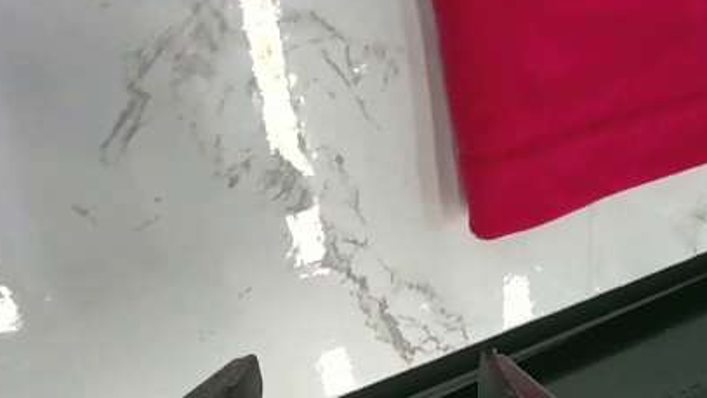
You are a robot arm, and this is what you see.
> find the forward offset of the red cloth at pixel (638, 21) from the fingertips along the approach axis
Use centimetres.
Roughly 10.1 centimetres ahead of the tips.
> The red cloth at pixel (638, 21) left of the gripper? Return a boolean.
False
